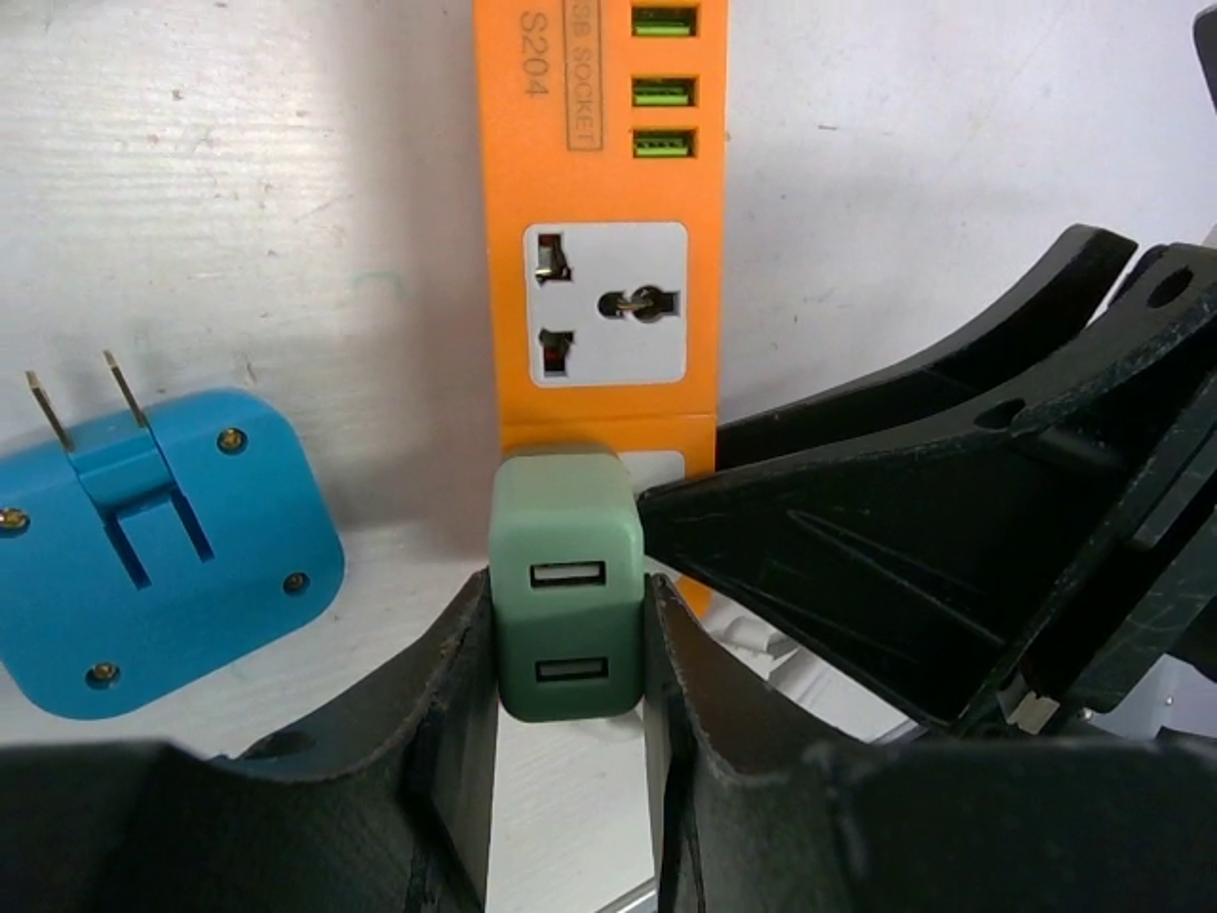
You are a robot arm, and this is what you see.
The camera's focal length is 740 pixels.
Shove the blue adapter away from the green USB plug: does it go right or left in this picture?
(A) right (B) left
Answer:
B
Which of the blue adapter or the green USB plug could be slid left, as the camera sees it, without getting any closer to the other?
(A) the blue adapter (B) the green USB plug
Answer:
A
